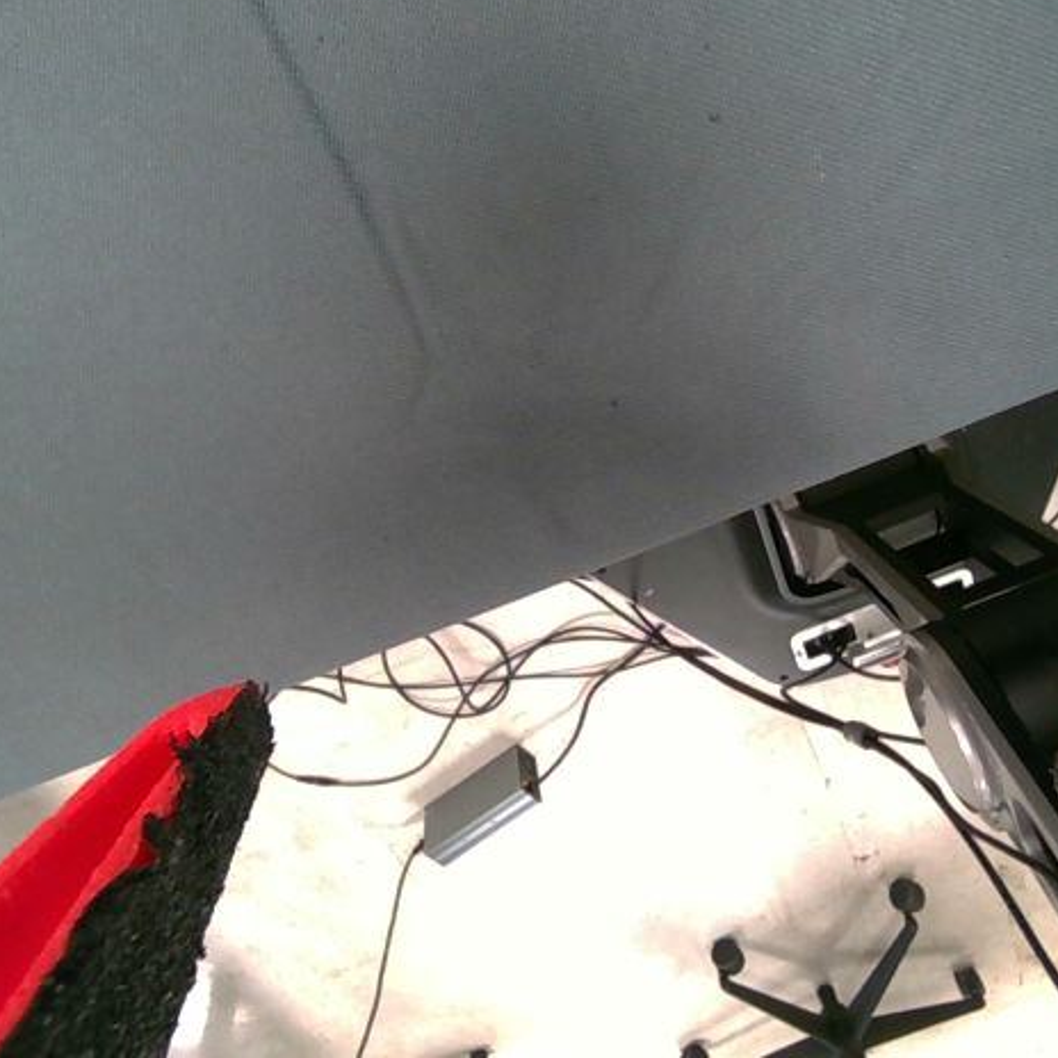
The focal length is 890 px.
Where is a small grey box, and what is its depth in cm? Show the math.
Position in the image: (479, 799)
Endpoints: (462, 781), (494, 828)
Apparent span = sqrt((494 - 462)**2 + (828 - 781)**2) = 57 px
Physical span ~ 9.4 cm
Depth = focal length * physical span / apparent span = 890 * 9.4 / 57 = 146.8 cm
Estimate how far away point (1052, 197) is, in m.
0.19
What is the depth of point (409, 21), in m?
0.16
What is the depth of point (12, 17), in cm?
14.8
